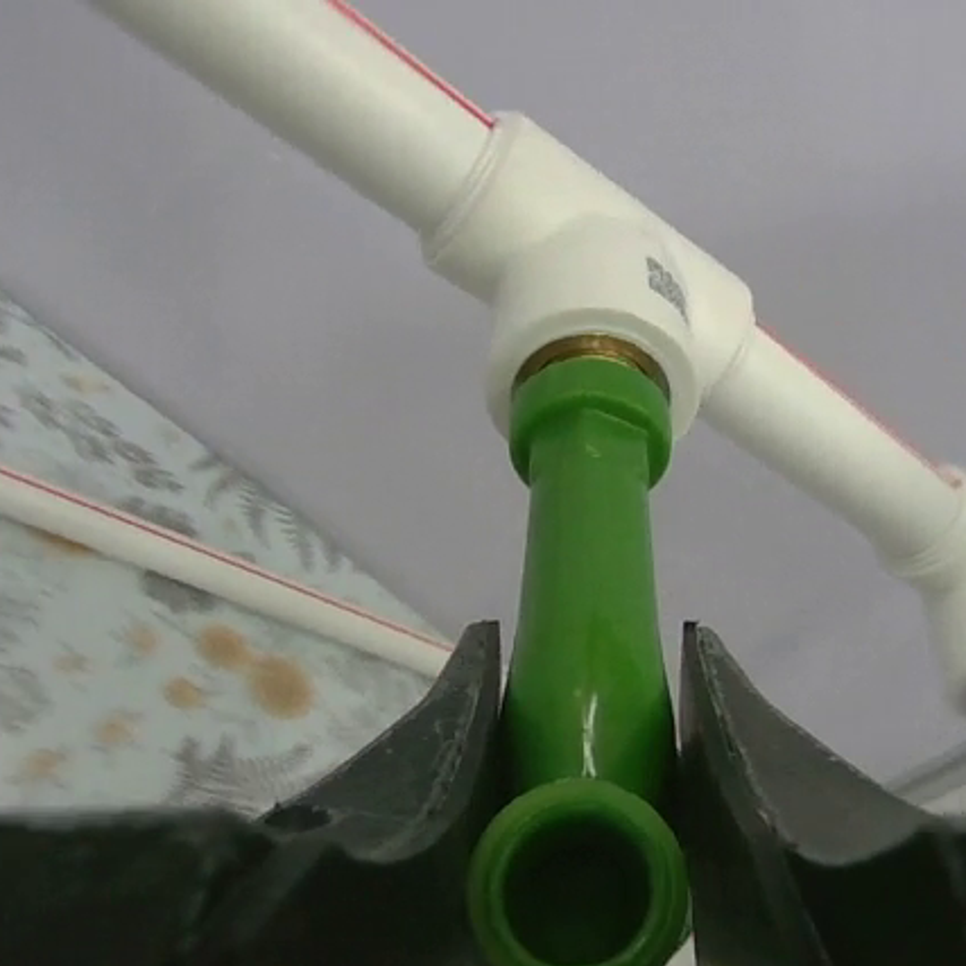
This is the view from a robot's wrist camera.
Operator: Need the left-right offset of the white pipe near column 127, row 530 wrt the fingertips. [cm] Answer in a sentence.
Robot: The TCP must translate sideways to align with the white pipe near column 127, row 530, by 26.7cm to the left.
